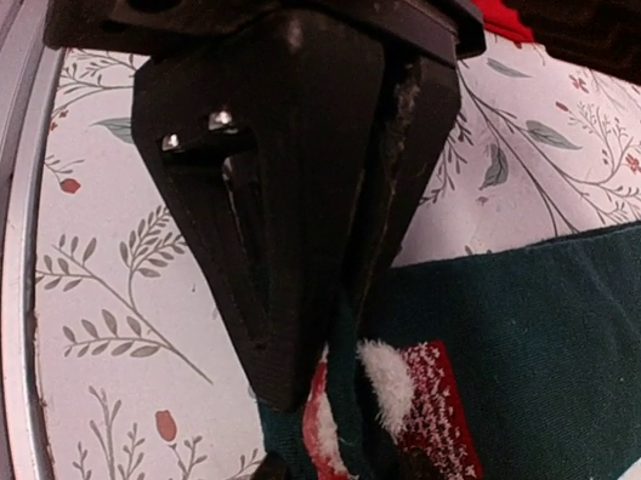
depth to the surface at column 30, row 441 ... 3.5 inches.
the surface at column 243, row 393 depth from viewpoint ... 4.1 inches.
the surface at column 254, row 205 z-depth ... 3.8 inches.
est. distance the surface at column 254, row 205 to the surface at column 56, row 417 ... 3.2 inches.
the surface at column 438, row 452 depth value ... 3.7 inches.
the surface at column 290, row 441 depth value ... 3.5 inches.
